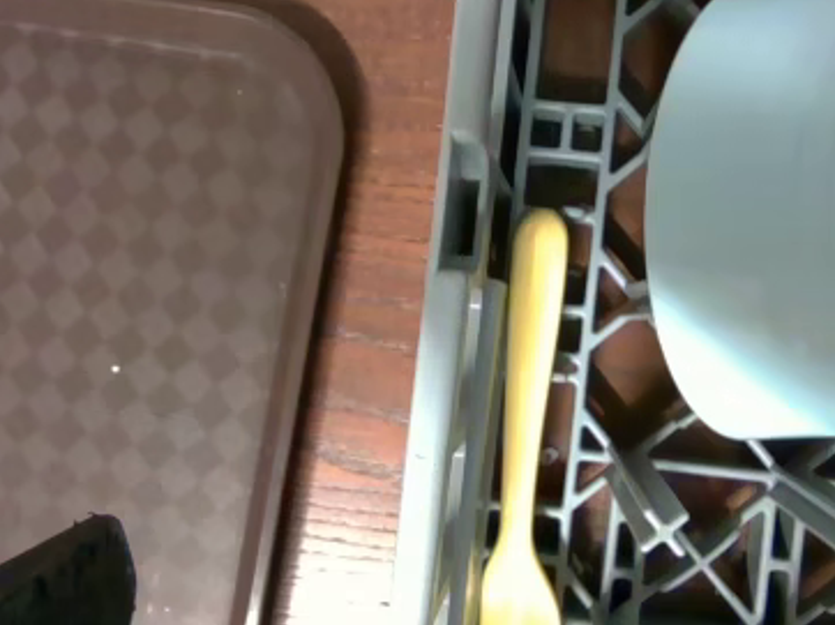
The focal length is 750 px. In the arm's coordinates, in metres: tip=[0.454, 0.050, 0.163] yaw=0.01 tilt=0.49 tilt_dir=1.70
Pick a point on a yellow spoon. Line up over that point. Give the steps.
Yellow spoon: pixel (517, 614)
Going straight down, the gripper lands at: (518, 439)
Offset right in the picture ~ 0.000 m
Offset up in the picture ~ -0.055 m
Picture right, in the arm's axes = (cos(yaw), sin(yaw)) = (cos(0.01), sin(0.01)) = (1.000, 0.010)
Picture up, in the arm's axes = (-sin(yaw), cos(yaw)) = (-0.010, 1.000)
Move = offset right * picture right + offset up * picture up = 0.000 * (1.000, 0.010) + (-0.055) * (-0.010, 1.000) = (0.001, -0.055) m
New position = tip + move = (0.454, 0.050) + (0.001, -0.055) = (0.455, -0.005) m
Distance to move = sqrt(0.001**2 + (-0.055)**2) = 0.055 m
Lined up before the move (within 0.02 m)? 0.055 >= 0.02, so no
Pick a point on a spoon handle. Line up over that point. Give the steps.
Spoon handle: pixel (543, 245)
Going straight down, the gripper lands at: (518, 439)
Offset right in the picture ~ 0.009 m
Offset up in the picture ~ 0.062 m
Picture right, in the arm's axes = (cos(yaw), sin(yaw)) = (cos(0.01), sin(0.01)) = (1.000, 0.010)
Picture up, in the arm's axes = (-sin(yaw), cos(yaw)) = (-0.010, 1.000)
Move = offset right * picture right + offset up * picture up = 0.009 * (1.000, 0.010) + 0.062 * (-0.010, 1.000) = (0.008, 0.062) m
New position = tip + move = (0.454, 0.050) + (0.008, 0.062) = (0.462, 0.112) m
Distance to move = sqrt(0.008**2 + 0.062**2) = 0.063 m
Lined up before the move (within 0.02 m)? 0.063 >= 0.02, so no
